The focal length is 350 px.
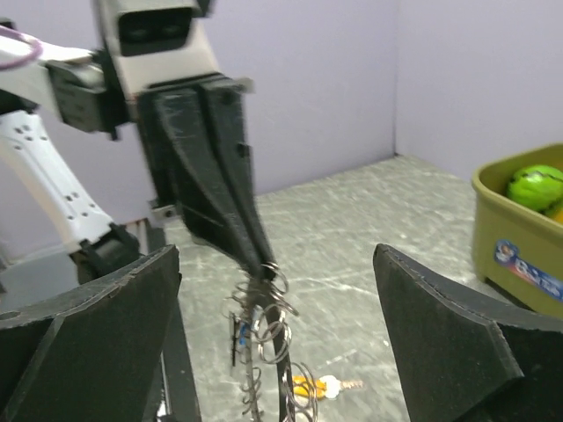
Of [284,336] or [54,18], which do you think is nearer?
[284,336]

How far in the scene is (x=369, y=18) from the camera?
847 millimetres

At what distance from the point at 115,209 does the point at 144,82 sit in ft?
2.22

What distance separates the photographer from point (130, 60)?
0.20 m

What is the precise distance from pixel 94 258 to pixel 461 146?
31.56 inches

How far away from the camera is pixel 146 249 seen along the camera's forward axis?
0.74 m

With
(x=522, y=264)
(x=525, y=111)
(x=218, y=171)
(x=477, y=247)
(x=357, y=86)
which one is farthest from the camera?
(x=357, y=86)

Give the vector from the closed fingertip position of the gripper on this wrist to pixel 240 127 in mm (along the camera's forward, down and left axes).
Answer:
(69, -70, 25)

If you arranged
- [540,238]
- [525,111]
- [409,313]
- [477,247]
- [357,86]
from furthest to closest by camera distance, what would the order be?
1. [357,86]
2. [525,111]
3. [477,247]
4. [540,238]
5. [409,313]

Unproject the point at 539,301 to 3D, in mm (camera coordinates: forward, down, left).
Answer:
(449, 122, -330)

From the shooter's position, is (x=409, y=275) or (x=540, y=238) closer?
(x=409, y=275)

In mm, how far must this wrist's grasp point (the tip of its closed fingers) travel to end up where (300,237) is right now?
563

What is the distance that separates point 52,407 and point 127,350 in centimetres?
2.9

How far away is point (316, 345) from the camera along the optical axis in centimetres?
48.1

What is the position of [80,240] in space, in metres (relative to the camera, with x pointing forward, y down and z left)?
(0.479, 0.043, 0.289)

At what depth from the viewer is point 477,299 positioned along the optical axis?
8.6cm

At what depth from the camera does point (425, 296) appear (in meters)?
0.09

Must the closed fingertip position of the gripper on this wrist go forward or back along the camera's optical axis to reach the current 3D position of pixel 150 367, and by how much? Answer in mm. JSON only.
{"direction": "back", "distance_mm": 30}

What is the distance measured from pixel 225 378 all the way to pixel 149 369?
37.6 cm

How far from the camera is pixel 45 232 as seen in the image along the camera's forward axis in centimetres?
75.3

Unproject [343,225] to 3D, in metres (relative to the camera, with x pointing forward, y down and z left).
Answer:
(0.732, 0.034, -0.117)

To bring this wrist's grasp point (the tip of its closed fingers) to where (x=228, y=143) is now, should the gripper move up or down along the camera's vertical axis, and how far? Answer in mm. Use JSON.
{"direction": "up", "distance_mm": 59}

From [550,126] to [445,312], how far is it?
2.389ft

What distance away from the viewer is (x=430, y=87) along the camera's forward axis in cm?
85.7

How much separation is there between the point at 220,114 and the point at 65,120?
205 mm

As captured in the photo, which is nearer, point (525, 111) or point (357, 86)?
point (525, 111)

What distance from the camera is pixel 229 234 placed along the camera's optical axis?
8.57 inches
